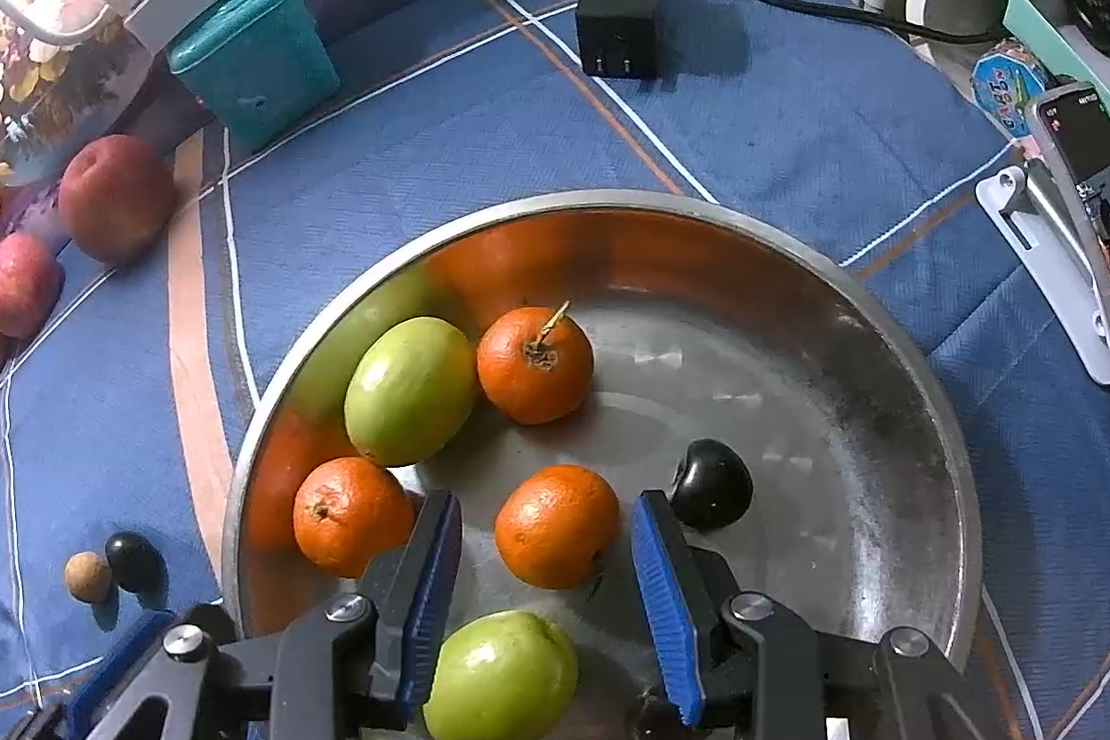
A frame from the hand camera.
To grasp the orange at <556, 523>, what opening width is needed? Use centimeters.
2.9 cm.

Depth to the orange at <556, 523>, please. Use centimeters.
13.7 cm.

Is the steel bowl or is the dark fruit at <710, 494> the farther one from the camera?
The steel bowl.

Checking: how far is the green fruit at <507, 671> from my camera right now? Use centimeters.
12.2 cm.

